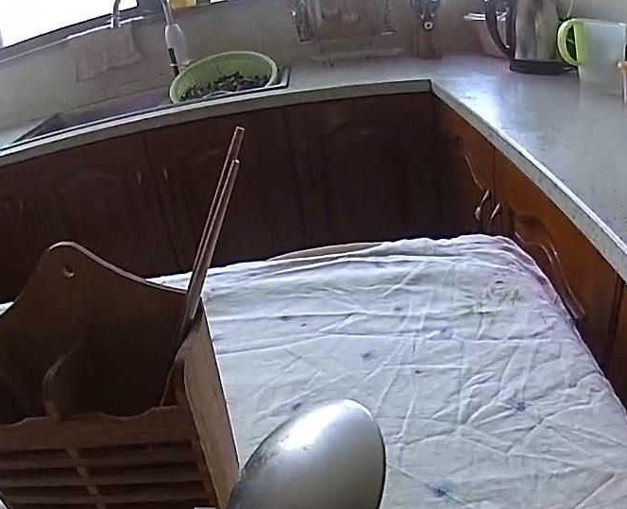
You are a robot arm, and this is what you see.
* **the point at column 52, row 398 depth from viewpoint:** 27 cm
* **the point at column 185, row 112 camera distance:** 140 cm
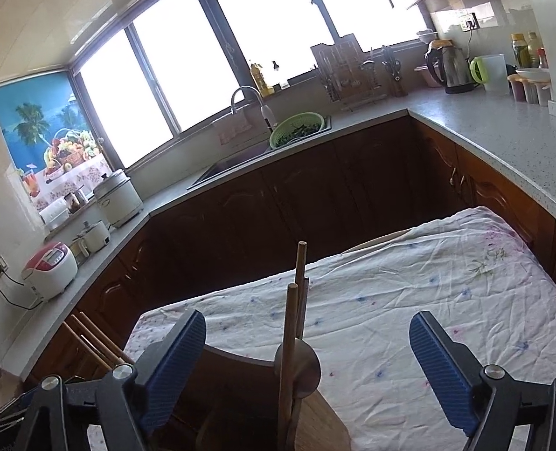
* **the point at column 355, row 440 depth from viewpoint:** 22 cm
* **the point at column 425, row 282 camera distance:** 36 cm
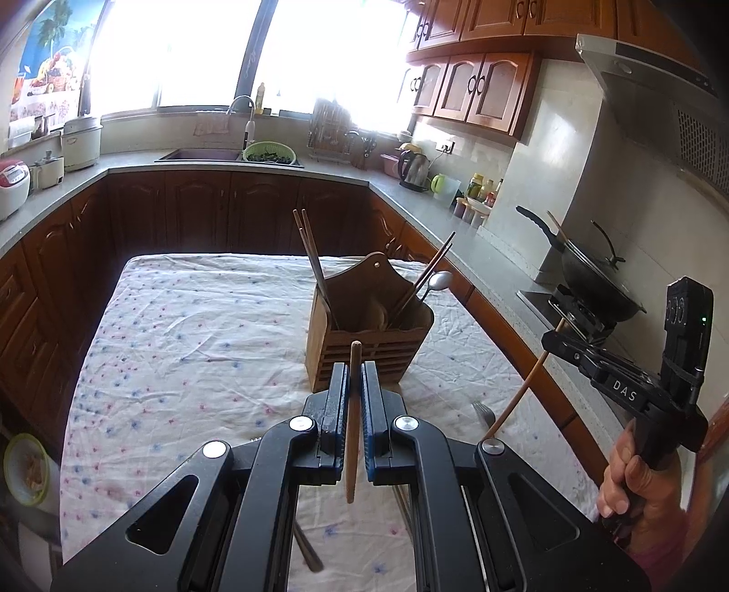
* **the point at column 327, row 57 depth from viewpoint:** 147 cm
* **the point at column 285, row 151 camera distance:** 148 cm
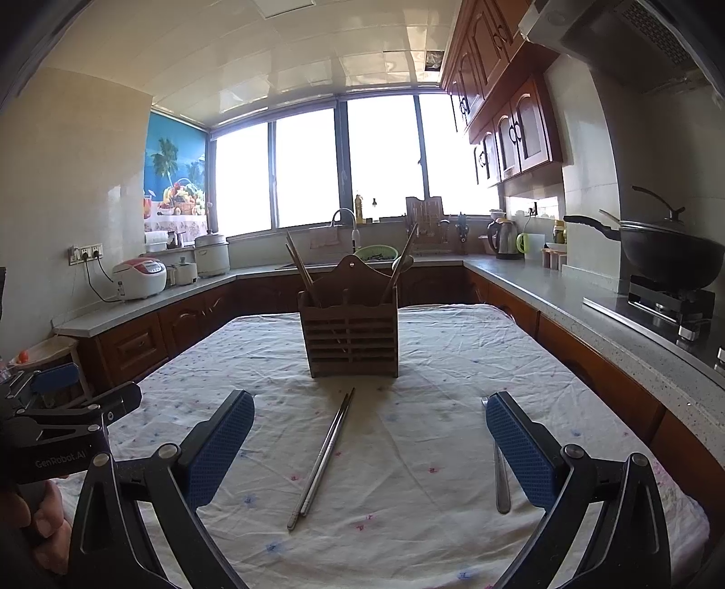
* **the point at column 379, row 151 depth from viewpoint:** 210 cm
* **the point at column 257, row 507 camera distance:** 19 cm
